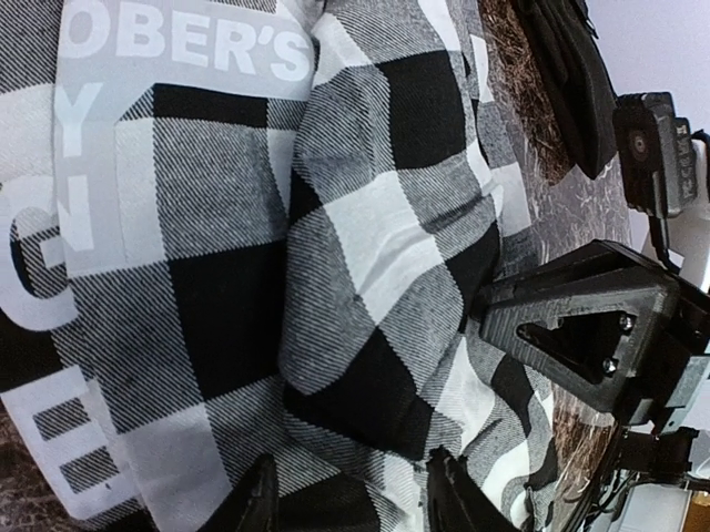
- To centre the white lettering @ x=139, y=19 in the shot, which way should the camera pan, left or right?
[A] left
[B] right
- A
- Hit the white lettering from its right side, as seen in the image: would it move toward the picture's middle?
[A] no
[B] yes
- A
